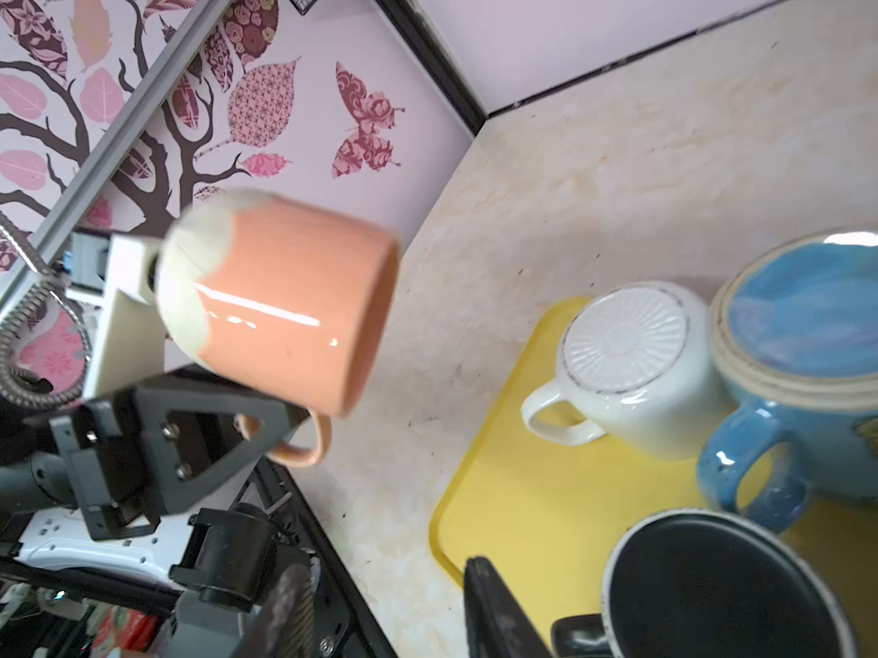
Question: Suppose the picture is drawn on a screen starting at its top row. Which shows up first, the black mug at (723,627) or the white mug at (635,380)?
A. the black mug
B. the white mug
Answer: B.

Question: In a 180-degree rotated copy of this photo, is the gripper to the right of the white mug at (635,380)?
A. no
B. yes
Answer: B.

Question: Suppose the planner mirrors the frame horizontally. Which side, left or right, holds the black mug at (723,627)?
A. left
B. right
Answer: A.

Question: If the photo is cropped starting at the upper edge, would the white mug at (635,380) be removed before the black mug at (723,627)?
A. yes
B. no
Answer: A.

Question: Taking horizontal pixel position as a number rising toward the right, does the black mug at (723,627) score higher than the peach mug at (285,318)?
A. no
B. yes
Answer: B.

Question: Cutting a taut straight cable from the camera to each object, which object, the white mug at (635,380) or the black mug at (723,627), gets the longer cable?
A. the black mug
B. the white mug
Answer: B.

